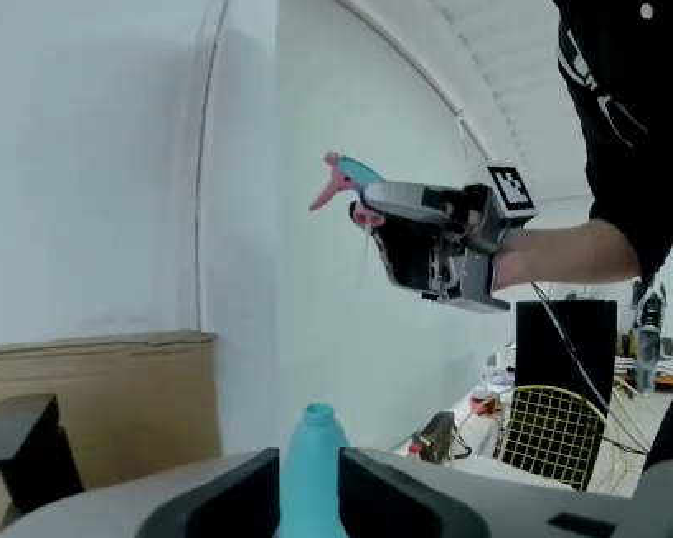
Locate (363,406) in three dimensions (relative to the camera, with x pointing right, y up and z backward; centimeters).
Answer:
(9.3, -42.4, -69.6)

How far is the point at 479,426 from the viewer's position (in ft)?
3.589

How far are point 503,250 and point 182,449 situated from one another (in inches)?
16.00

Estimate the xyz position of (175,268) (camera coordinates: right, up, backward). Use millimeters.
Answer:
(-179, 7, -250)

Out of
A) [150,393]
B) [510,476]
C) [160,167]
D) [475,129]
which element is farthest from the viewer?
[475,129]

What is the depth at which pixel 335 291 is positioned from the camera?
678mm

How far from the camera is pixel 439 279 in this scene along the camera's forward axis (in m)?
0.257

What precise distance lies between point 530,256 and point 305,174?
564mm

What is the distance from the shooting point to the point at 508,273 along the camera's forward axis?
246 mm

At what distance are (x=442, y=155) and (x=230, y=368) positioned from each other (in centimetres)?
164.5

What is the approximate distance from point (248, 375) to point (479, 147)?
301.2cm

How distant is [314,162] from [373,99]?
0.537m

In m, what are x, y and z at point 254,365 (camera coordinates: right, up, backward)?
(-0.101, -0.117, -0.279)

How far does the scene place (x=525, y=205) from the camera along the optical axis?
23.2 centimetres

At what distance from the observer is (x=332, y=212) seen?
0.712 m

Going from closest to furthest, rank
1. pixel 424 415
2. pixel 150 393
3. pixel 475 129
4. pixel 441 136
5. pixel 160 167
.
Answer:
1. pixel 150 393
2. pixel 160 167
3. pixel 424 415
4. pixel 441 136
5. pixel 475 129

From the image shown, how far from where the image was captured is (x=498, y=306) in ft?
0.812

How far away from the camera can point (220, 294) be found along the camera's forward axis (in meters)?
0.266

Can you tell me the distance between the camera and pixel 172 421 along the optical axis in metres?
0.192

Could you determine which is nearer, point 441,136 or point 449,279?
point 449,279

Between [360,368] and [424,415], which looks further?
[424,415]

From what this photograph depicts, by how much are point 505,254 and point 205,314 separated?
1.085 ft

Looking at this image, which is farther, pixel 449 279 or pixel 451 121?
pixel 451 121
